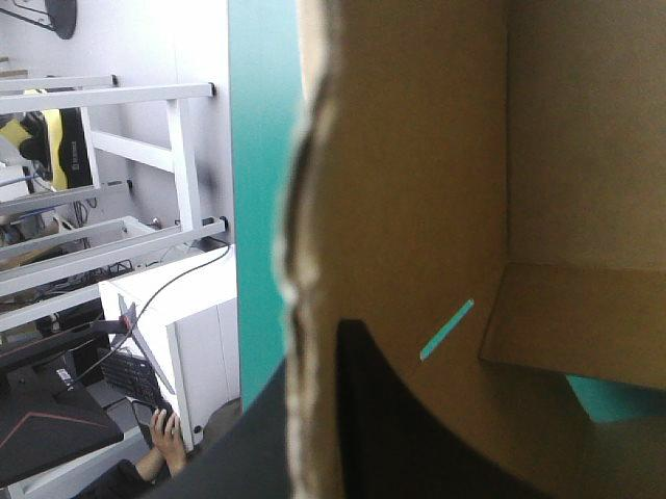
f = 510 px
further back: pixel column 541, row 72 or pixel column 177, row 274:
Pixel column 177, row 274
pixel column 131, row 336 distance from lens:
1.4 meters
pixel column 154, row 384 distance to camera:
1.4 meters
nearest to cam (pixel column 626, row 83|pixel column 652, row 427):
Pixel column 626, row 83
